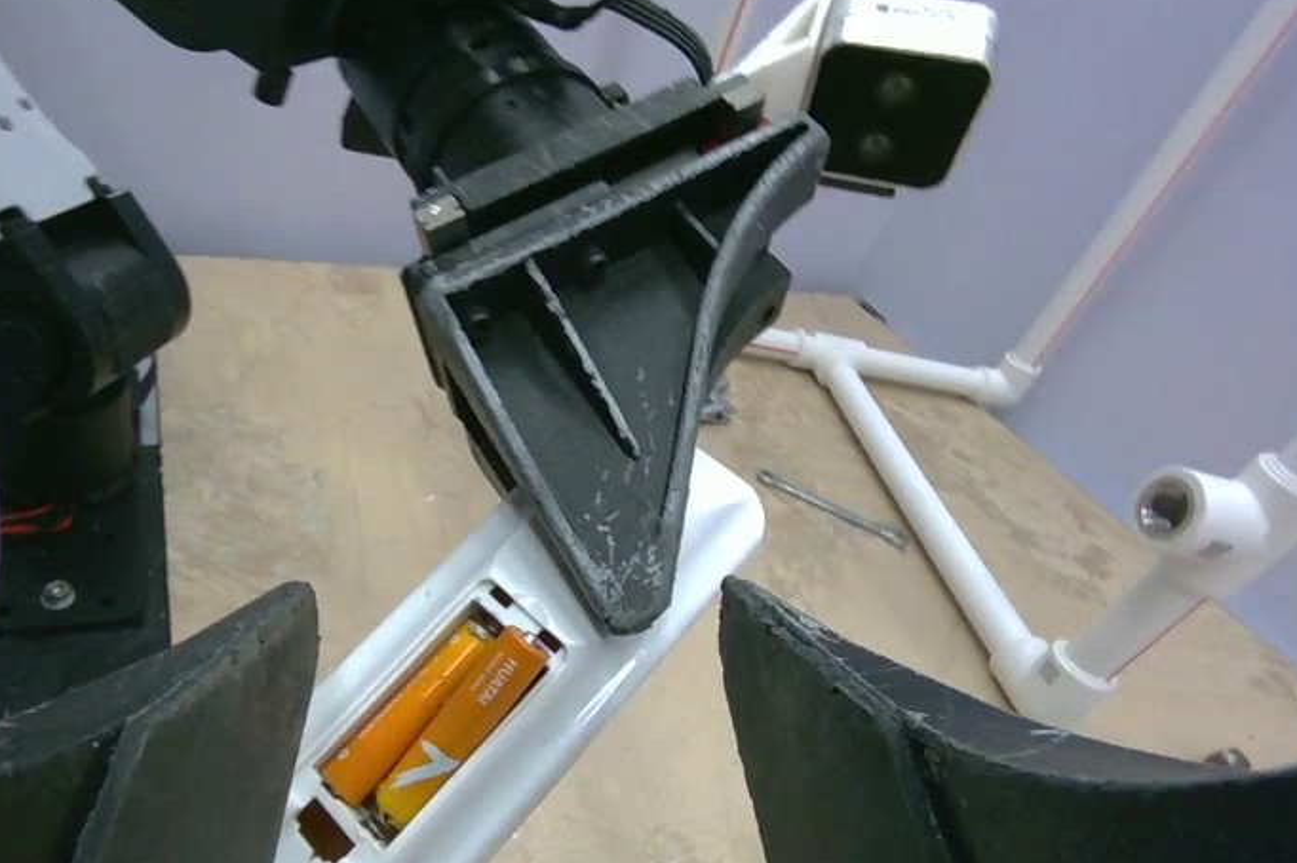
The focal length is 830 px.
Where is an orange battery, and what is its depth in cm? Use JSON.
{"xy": [354, 770], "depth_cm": 15.6}
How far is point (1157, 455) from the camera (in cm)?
65.8
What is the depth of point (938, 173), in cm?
22.1
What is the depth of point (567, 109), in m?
0.210
